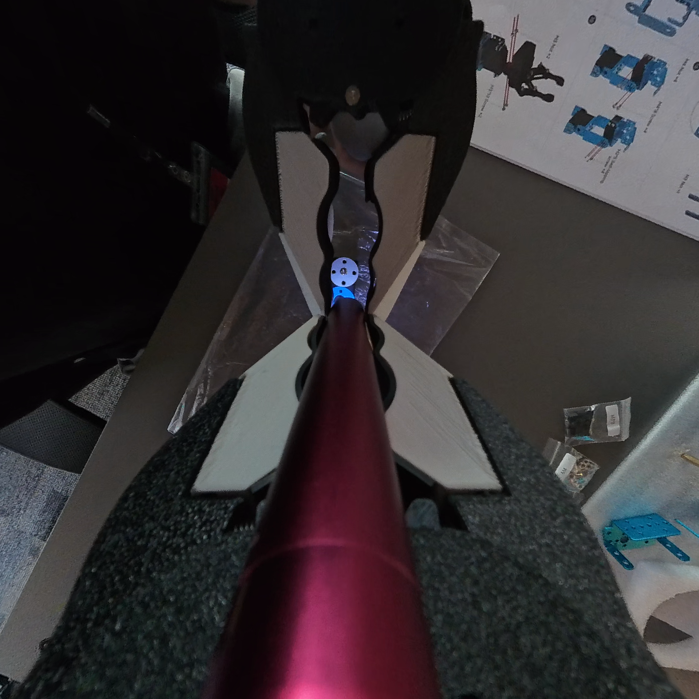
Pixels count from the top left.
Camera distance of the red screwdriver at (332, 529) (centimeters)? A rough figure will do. 4 cm
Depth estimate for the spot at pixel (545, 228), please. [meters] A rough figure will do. 0.24 m
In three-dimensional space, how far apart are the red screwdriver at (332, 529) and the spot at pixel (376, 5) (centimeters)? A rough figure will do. 16 cm
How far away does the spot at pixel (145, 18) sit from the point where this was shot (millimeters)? 197 mm
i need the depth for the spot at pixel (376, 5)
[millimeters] 101 mm
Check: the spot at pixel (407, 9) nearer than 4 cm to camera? no
